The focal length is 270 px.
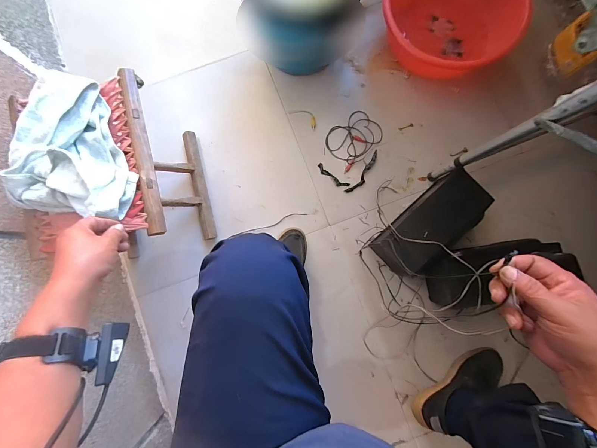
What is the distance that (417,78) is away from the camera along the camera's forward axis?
2.658 ft

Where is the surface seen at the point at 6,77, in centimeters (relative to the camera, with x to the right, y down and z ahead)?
(-65.8, -32.9, 61.3)

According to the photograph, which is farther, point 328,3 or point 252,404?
point 328,3

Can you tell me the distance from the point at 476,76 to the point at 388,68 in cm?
25.4

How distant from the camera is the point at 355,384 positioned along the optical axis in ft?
2.388

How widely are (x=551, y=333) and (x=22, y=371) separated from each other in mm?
515

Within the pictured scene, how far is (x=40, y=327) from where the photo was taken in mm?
294

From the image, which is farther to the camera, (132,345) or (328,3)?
(132,345)

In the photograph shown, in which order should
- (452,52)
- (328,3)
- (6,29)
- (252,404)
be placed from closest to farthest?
1. (252,404)
2. (328,3)
3. (6,29)
4. (452,52)

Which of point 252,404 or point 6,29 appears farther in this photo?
point 6,29

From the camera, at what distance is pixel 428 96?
0.811m

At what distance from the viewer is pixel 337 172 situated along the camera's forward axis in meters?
0.796

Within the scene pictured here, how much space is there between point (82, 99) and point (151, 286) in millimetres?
506

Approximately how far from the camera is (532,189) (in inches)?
31.69

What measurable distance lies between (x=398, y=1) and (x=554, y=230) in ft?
2.665

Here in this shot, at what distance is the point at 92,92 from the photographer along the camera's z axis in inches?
19.27

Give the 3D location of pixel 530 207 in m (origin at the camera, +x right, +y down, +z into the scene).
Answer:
(0.701, -0.049, 0.826)

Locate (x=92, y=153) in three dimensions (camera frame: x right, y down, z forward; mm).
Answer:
(-370, -127, 491)

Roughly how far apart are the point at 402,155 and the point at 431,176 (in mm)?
109

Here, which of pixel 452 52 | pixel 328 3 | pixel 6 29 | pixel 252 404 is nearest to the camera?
pixel 252 404

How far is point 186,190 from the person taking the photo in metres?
0.751

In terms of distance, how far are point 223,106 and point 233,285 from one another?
691 mm

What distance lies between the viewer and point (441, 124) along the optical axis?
2.661 feet
